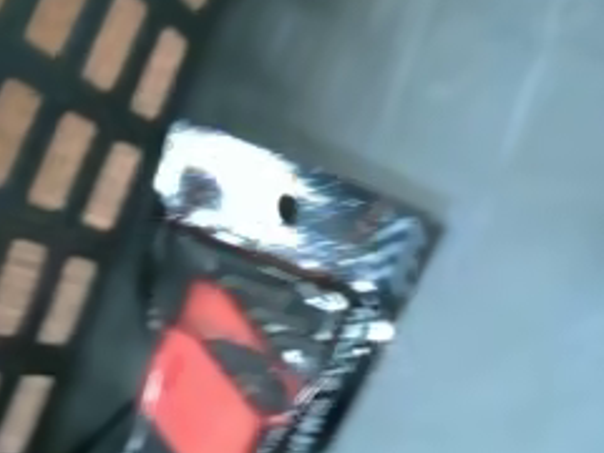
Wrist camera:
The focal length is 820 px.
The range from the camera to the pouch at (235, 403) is 9 inches.
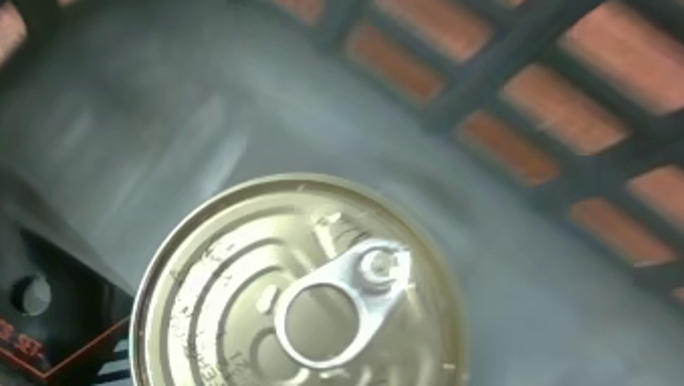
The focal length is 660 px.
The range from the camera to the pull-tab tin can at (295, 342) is 7 inches.
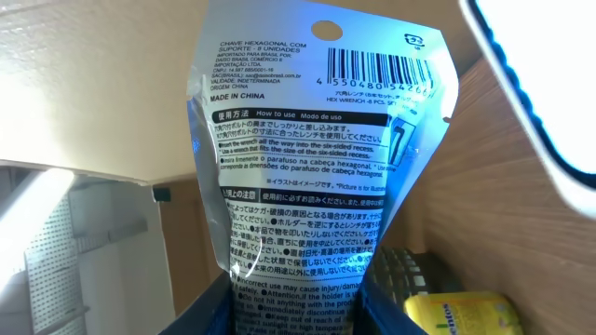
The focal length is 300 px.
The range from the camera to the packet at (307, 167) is 3 inches.
